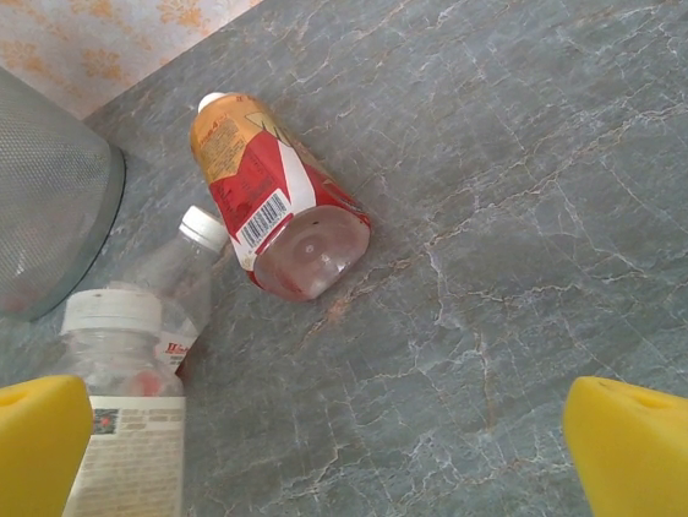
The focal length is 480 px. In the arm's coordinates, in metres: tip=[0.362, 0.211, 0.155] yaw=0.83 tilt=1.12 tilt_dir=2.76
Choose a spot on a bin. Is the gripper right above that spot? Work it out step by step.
Bin: at (15, 200)
Spot straight below the gripper: (529, 454)
Gap right in the picture ≈ -0.346 m
Gap up in the picture ≈ 0.201 m
Picture right, in the arm's axes = (cos(yaw), sin(yaw)) = (cos(0.83), sin(0.83)) = (0.675, 0.738)
Picture up, in the arm's axes = (-sin(yaw), cos(yaw)) = (-0.738, 0.675)
Move = gap right × picture right + gap up × picture up = -0.346 × (0.675, 0.738) + 0.201 × (-0.738, 0.675) = (-0.382, -0.120) m
Target = tip + move = (0.362, 0.211) + (-0.382, -0.120) = (-0.020, 0.091) m
Length of the move = √((-0.382)² + (-0.120)²) = 0.400 m
Lined up (within 0.02 m)? 0.400 ≥ 0.02, so no
